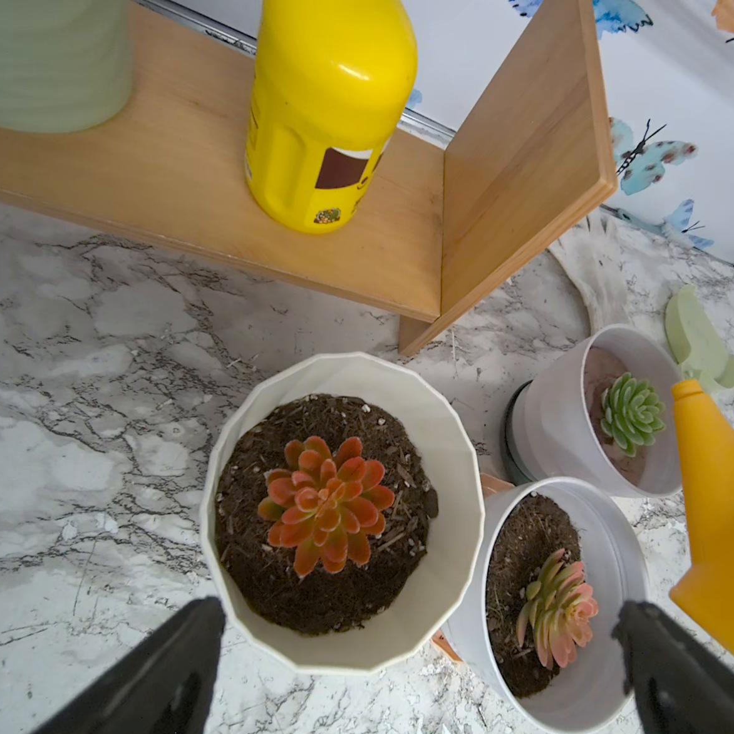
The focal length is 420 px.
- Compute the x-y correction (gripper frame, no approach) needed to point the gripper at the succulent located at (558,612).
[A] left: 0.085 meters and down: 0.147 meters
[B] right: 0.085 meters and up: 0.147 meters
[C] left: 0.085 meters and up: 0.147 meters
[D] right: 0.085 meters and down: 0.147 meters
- D
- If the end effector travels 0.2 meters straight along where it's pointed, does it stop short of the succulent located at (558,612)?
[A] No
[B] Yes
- A
